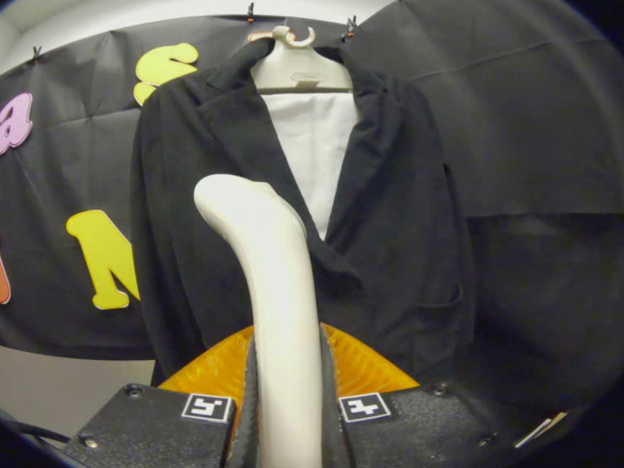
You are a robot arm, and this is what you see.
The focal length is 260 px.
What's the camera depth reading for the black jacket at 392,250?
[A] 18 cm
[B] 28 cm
[B]
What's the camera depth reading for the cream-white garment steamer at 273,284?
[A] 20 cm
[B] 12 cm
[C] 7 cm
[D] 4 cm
[B]
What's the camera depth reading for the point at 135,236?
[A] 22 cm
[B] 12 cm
[A]
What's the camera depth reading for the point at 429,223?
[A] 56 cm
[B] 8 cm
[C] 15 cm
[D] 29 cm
[D]
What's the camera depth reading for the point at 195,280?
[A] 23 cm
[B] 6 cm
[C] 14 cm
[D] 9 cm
[A]
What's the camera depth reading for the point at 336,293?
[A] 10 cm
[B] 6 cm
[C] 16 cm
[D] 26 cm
[D]
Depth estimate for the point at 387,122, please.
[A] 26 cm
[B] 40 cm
[A]
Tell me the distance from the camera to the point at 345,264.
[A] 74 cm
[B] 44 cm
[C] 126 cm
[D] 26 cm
[D]
